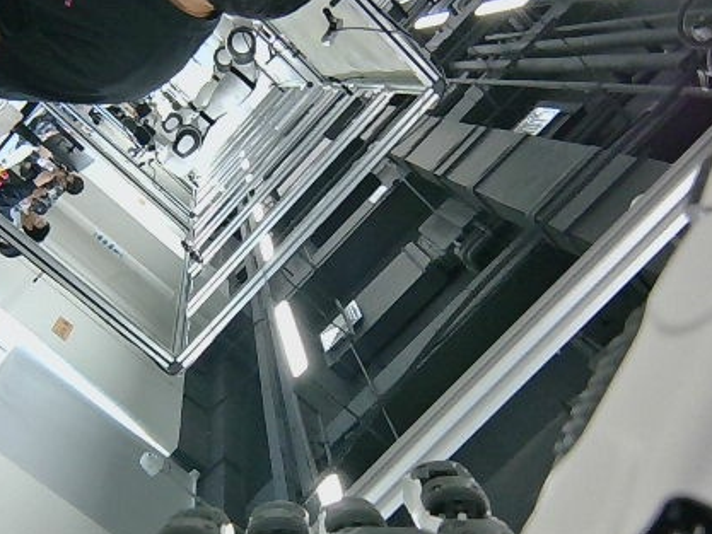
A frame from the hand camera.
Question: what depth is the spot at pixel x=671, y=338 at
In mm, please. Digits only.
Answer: 96

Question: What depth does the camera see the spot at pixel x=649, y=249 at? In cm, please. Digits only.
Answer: 67.6

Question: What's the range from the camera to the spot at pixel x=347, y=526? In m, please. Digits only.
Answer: 0.223

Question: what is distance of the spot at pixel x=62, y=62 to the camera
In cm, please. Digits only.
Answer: 127.7

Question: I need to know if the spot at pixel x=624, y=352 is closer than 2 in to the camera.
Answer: no

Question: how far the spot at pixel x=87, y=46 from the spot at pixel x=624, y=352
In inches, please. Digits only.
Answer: 51.2

